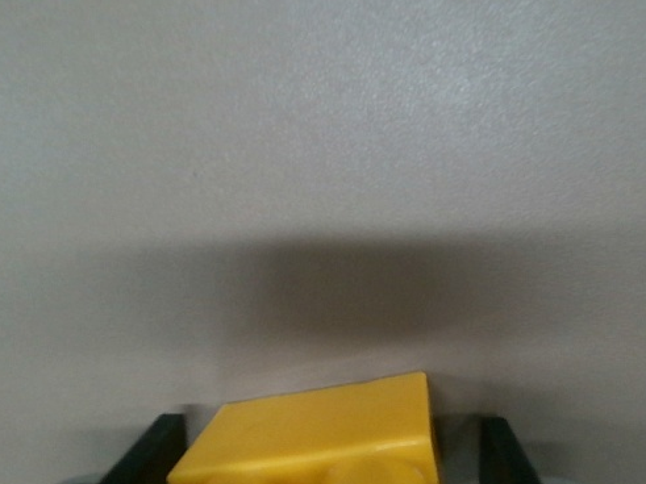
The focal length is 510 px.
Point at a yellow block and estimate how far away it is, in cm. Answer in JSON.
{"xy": [329, 466], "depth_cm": 11.9}
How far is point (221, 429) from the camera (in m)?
0.138
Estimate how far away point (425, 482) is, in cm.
11.5
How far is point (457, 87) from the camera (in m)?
0.136
